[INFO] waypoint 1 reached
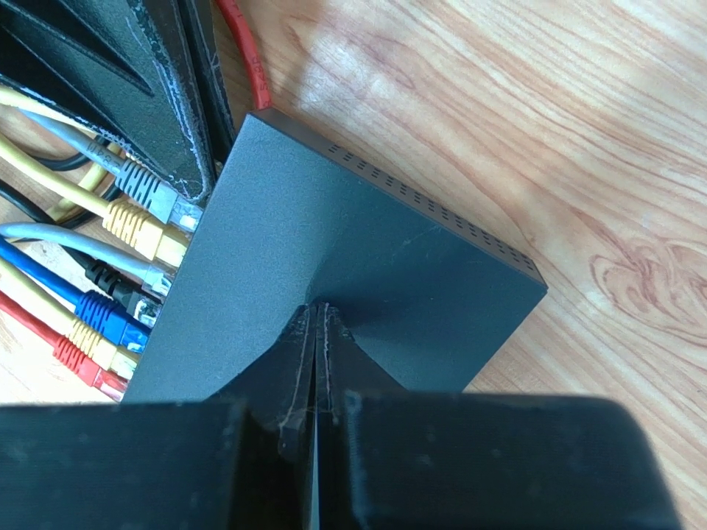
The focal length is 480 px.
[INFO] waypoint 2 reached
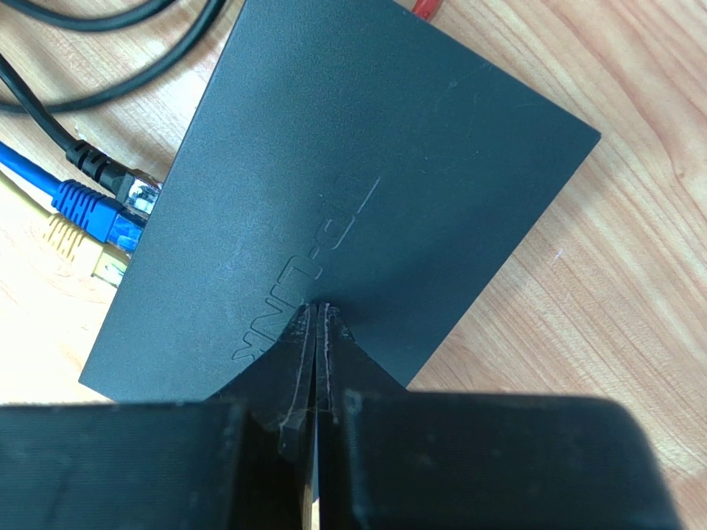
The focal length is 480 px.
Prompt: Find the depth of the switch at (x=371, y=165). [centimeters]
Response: Approx. 13.1 centimetres

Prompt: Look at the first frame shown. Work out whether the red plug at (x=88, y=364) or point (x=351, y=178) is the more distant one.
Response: The red plug at (x=88, y=364)

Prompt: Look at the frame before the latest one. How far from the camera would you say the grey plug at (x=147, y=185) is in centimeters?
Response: Approx. 15.2 centimetres

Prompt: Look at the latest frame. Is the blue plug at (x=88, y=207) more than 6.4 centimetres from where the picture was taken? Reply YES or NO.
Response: YES

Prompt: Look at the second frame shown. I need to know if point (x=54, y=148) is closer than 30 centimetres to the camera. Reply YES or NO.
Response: YES

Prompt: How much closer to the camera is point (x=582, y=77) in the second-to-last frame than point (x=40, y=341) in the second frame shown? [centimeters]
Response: 6.2 centimetres

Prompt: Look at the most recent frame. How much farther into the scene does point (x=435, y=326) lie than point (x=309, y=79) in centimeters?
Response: Approx. 2.5 centimetres

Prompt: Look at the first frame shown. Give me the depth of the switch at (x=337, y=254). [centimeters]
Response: Approx. 14.2 centimetres

